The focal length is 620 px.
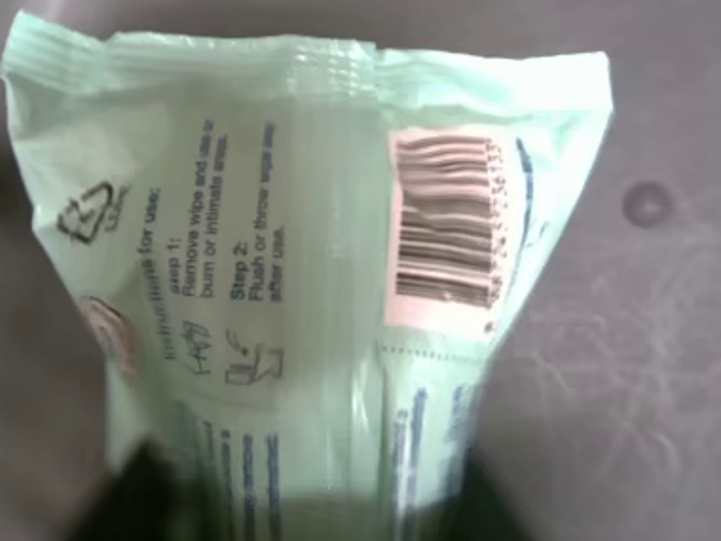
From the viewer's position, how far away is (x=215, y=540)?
65mm

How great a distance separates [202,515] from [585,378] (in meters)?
0.063

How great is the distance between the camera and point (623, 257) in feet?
0.325

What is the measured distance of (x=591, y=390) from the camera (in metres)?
0.101

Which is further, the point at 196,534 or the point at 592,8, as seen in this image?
the point at 592,8

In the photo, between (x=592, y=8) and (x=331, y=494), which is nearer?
(x=331, y=494)

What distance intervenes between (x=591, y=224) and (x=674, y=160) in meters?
0.015

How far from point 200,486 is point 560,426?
59 millimetres

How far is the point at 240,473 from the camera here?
6.9 cm

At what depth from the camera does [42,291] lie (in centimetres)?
10.2

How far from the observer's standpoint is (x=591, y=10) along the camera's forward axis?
0.096 metres

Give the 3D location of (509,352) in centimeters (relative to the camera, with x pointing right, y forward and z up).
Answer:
(2.3, 10.2, -1.3)

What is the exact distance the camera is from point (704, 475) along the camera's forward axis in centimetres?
10.0

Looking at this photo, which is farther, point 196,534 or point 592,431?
point 592,431

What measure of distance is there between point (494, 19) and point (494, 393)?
0.059 meters

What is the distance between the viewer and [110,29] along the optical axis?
0.333ft

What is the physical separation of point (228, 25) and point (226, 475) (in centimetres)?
7.2

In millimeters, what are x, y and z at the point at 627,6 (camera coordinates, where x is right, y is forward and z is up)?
(40, 96, 40)

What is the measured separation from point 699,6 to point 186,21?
79mm

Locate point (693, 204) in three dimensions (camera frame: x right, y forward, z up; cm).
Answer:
(4.9, 9.7, 1.0)

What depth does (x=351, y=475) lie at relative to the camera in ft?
0.226
